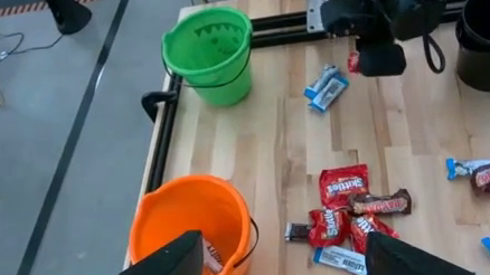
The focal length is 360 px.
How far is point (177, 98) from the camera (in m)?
0.781
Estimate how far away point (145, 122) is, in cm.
194.0
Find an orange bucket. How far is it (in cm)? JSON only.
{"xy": [196, 202], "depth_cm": 55.1}
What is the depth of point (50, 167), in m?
1.960
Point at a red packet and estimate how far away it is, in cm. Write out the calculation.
Pixel: (345, 180)
Edge pixels: (321, 191), (368, 183)
Apparent span = √((368 - 321)² + (191 - 183)²) = 48 px
Actual span ≈ 7.7 cm
Depth = focal length · actual span / apparent span = 360 · 7.7 / 48 = 57.8 cm
